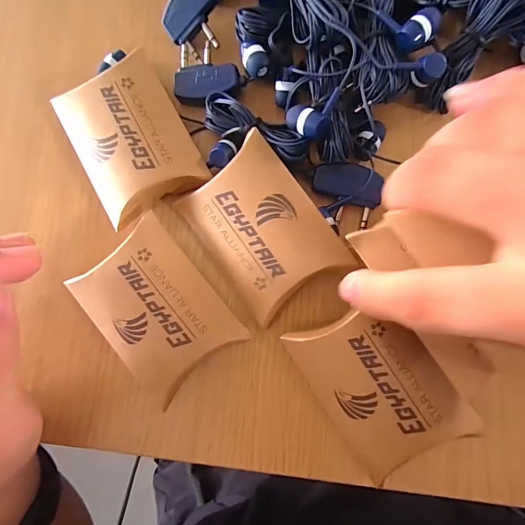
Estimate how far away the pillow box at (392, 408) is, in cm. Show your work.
Opposite edges: (283, 334), (383, 483)
Physical size ≈ 8.1 cm
Size in the image = √((383 - 283)² + (483 - 334)²) = 179 px
Focal length ≈ 350 px
Depth = focal length · physical size / size in the image = 350 · 8.1 / 179 = 15.8 cm
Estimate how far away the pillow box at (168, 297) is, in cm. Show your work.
Opposite edges: (143, 214), (244, 341)
Physical size ≈ 7.9 cm
Size in the image = √((244 - 143)² + (341 - 214)²) = 162 px
Depth = focal length · physical size / size in the image = 350 · 7.9 / 162 = 17.1 cm
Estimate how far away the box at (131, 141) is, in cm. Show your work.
Opposite edges: (93, 76), (159, 198)
Physical size ≈ 7.1 cm
Size in the image = √((159 - 93)² + (198 - 76)²) = 139 px
Depth = focal length · physical size / size in the image = 350 · 7.1 / 139 = 17.9 cm
